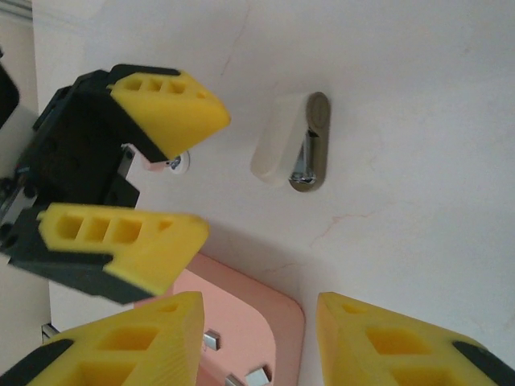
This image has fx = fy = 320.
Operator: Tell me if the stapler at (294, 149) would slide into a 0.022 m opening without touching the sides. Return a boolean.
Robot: false
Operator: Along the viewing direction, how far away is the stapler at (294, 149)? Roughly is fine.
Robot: approximately 0.19 m
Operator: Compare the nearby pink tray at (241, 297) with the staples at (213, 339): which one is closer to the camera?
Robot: the nearby pink tray
